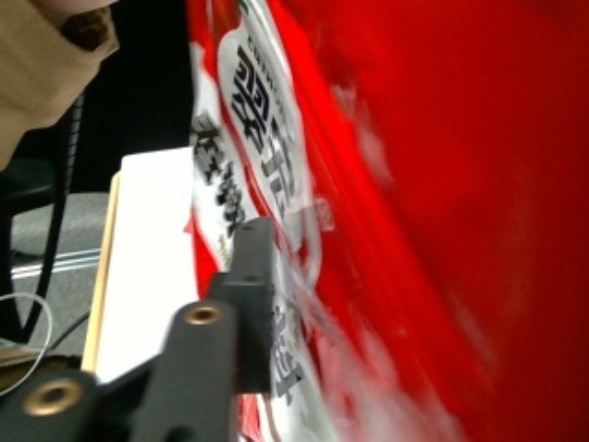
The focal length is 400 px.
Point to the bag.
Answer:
[455,212]

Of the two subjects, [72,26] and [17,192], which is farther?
[17,192]

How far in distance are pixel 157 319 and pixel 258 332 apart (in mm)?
226

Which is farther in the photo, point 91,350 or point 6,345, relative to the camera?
point 6,345

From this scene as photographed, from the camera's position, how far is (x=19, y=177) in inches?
14.71

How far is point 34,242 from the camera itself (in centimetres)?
130.9

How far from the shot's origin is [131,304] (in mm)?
282

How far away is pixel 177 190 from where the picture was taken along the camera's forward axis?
40.1cm

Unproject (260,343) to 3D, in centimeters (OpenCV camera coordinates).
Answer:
(-0.6, 2.2, 7.1)

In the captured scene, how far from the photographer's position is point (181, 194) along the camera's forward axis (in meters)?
0.40

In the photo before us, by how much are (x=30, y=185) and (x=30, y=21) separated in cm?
19.8

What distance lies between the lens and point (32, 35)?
224 millimetres

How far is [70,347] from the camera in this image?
3.370 feet

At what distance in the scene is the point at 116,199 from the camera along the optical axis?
39.2 cm

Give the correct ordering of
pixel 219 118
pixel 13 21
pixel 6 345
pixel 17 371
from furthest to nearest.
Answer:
pixel 6 345, pixel 17 371, pixel 13 21, pixel 219 118

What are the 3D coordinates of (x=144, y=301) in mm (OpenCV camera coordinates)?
(-109, 58, 285)

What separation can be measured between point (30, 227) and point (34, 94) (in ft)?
4.47

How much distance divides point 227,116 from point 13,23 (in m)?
0.18
